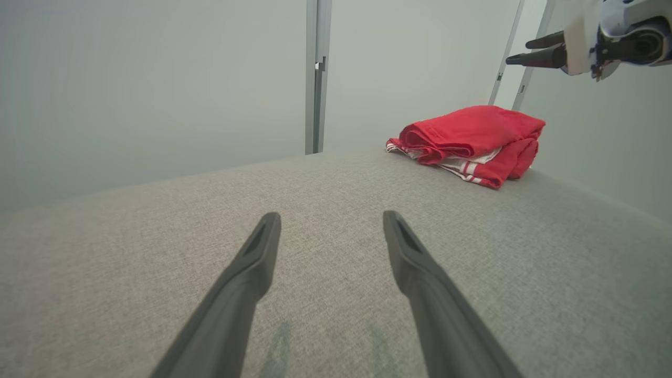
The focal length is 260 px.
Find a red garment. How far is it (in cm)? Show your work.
Pixel: (467, 137)
Opposite edges: (413, 123), (534, 158)
Apparent size = sqrt((534 - 413)^2 + (158 - 123)^2) = 126 px
Physical size: about 18.0 cm
Distance from the camera = focal length * physical size / apparent size = 260 * 18.0 / 126 = 37.1 cm
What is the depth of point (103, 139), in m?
0.47
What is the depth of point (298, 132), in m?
0.72
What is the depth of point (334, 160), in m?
0.37
